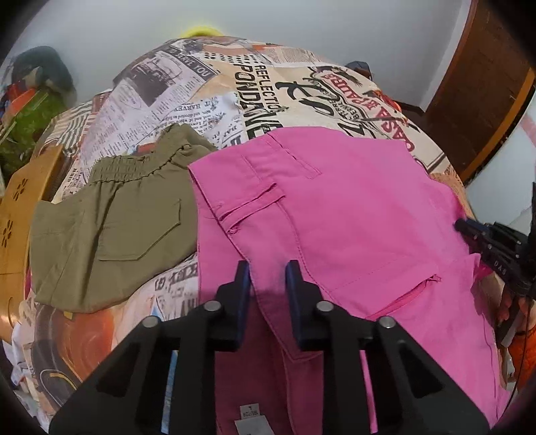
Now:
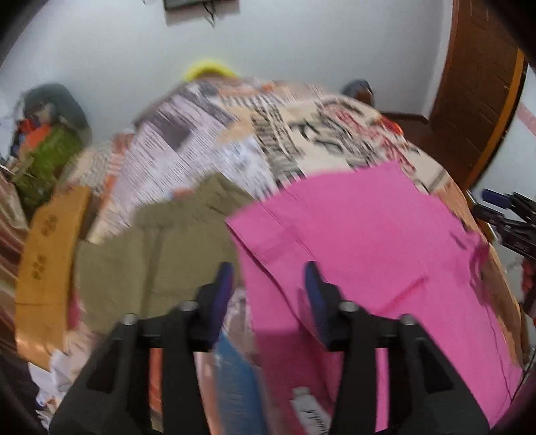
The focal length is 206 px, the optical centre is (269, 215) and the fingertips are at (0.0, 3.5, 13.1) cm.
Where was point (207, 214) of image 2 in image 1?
[166, 169]
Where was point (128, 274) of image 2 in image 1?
[76, 236]
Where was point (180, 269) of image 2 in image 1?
[128, 231]
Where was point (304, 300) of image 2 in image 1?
[276, 288]
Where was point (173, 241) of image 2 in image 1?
[125, 199]
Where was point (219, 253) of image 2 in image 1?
[174, 214]
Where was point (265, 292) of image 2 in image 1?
[224, 264]
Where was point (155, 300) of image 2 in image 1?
[99, 267]
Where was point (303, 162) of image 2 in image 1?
[285, 118]
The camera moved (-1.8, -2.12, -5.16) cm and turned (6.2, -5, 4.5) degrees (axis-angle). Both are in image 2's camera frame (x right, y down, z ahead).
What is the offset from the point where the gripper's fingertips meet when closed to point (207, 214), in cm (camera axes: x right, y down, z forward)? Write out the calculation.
Match in image 1: (166, 169)
Lens distortion: too large to triangulate
Depth by eye ≈ 29.6 cm
Right of the camera ≈ -9.2 cm
Down from the camera ≈ -0.2 cm
From the fingertips = (right, down, depth) - fingertips = (-9.2, -0.2, 29.6) - (0.0, 3.5, 13.1) = (-9.2, -3.7, 16.5) cm
Would the fingertips close on that exact spot? no
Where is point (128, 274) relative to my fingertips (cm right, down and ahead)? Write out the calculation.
Match in image 1: (76, 236)
Lens distortion: too large to triangulate
Depth by eye ≈ 23.6 cm
Right of the camera ≈ -20.3 cm
Down from the camera ≈ 8.5 cm
From the fingertips = (right, down, depth) - fingertips = (-20.3, 8.5, 23.6) - (0.0, 3.5, 13.1) = (-20.3, 5.0, 10.5) cm
Would the fingertips close on that exact spot? no
